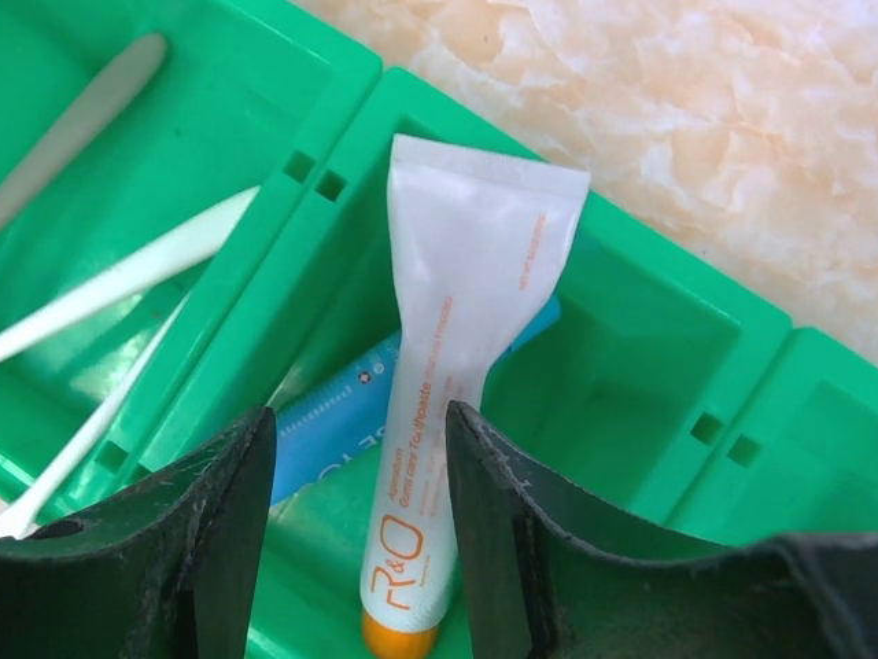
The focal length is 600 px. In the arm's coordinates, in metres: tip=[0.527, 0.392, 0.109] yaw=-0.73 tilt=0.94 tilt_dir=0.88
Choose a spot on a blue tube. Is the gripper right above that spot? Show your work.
Blue tube: at (334, 419)
Spot straight below the gripper: (368, 406)
Error right in the picture ~ -0.011 m
Error up in the picture ~ -0.004 m
Picture right, in the arm's axes = (cos(yaw), sin(yaw)) = (cos(-0.73), sin(-0.73)) = (0.745, -0.667)
Picture up, in the arm's axes = (-sin(yaw), cos(yaw)) = (0.667, 0.745)
Move = error right * picture right + error up * picture up = -0.011 * (0.745, -0.667) + (-0.004) * (0.667, 0.745) = (-0.011, 0.004) m
New position = tip + move = (0.527, 0.392) + (-0.011, 0.004) = (0.516, 0.396) m
Distance to move = sqrt((-0.011)**2 + 0.004**2) = 0.012 m
Lined up (within 0.02 m)? 0.012 < 0.02, so yes
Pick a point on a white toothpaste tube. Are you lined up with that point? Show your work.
White toothpaste tube: at (483, 206)
Spot straight below the gripper: (368, 406)
Error right in the picture ~ 0.030 m
Error up in the picture ~ 0.051 m
Picture right, in the arm's axes = (cos(yaw), sin(yaw)) = (cos(-0.73), sin(-0.73)) = (0.745, -0.667)
Picture up, in the arm's axes = (-sin(yaw), cos(yaw)) = (0.667, 0.745)
Move = error right * picture right + error up * picture up = 0.030 * (0.745, -0.667) + 0.051 * (0.667, 0.745) = (0.056, 0.018) m
New position = tip + move = (0.527, 0.392) + (0.056, 0.018) = (0.583, 0.410) m
Distance to move = sqrt(0.056**2 + 0.018**2) = 0.059 m
Lined up (within 0.02 m)? 0.059 >= 0.02, so no
